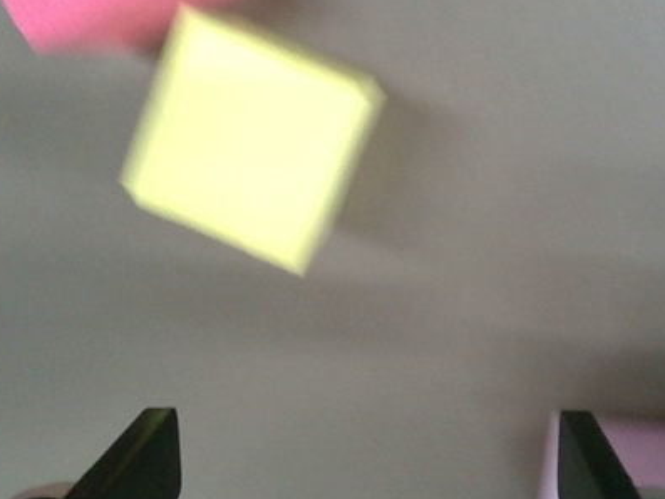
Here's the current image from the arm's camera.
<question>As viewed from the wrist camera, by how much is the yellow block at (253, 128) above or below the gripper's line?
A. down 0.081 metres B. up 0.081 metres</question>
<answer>B</answer>
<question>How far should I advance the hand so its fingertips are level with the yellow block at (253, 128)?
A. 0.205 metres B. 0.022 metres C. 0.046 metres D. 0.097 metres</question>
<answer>C</answer>
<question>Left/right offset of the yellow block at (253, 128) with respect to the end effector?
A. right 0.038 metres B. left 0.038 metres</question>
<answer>B</answer>
